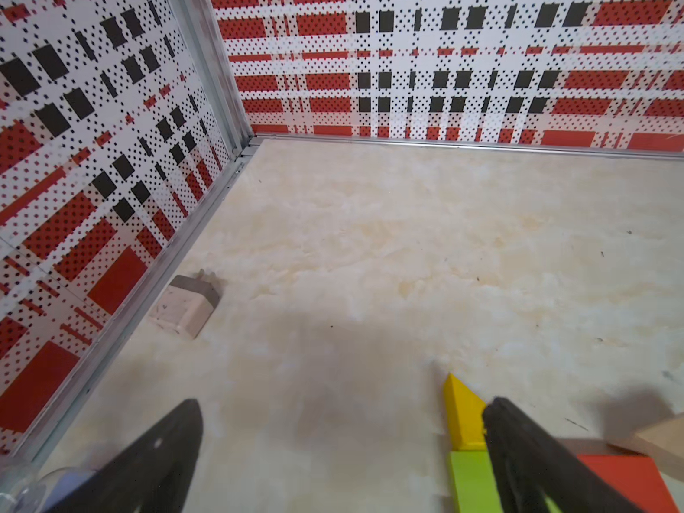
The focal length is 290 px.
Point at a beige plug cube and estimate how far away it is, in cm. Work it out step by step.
Pixel: (185, 307)
Endpoints: (164, 290), (208, 318)
Size in the image = sqrt((208 - 164)**2 + (318 - 290)**2) = 52 px
Actual size ~ 4.6 cm
Depth = focal length * actual size / size in the image = 290 * 4.6 / 52 = 25.7 cm
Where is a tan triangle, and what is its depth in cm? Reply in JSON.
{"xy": [683, 443], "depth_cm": 16.7}
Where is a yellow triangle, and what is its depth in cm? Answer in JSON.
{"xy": [459, 413], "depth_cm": 18.6}
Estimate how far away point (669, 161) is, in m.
0.365
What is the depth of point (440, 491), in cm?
18.6
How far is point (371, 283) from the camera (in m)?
0.286
